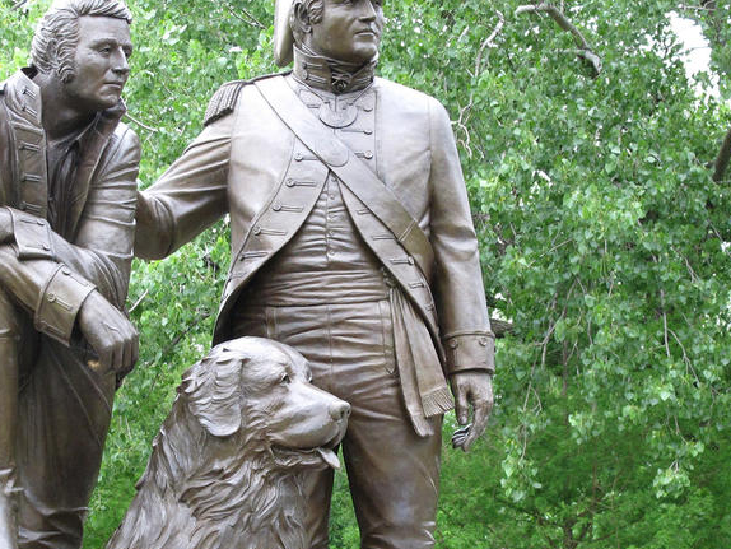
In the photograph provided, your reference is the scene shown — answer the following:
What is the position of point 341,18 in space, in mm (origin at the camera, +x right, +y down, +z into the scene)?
(-73, -788, 4668)

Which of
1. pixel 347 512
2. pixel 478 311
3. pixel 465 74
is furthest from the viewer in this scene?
pixel 347 512

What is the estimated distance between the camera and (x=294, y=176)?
4.58m

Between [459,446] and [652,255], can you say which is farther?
[652,255]

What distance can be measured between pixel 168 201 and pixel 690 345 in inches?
257

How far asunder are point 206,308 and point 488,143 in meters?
2.36

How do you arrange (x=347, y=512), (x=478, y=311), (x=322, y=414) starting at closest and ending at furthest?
(x=322, y=414) → (x=478, y=311) → (x=347, y=512)

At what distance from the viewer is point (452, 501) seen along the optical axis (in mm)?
11977

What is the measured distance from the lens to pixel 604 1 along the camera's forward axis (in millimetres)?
10963

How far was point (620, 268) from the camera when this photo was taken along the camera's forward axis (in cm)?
1048

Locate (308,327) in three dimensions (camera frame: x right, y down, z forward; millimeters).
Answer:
(-168, 159, 4475)

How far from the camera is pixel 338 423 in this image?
3960mm

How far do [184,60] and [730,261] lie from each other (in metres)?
4.65

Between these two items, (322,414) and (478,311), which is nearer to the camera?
(322,414)

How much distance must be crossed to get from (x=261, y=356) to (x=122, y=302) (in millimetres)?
630

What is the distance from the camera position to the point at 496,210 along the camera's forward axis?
10433 millimetres

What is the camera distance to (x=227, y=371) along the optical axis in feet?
13.1

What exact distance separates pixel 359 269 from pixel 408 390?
0.39 meters

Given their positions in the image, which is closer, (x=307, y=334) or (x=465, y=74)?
(x=307, y=334)

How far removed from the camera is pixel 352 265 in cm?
453

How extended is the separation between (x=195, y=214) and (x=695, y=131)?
8.06 meters

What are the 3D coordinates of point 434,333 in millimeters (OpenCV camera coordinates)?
(210, 178, 4591)

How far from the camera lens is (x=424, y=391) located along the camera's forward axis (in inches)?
176
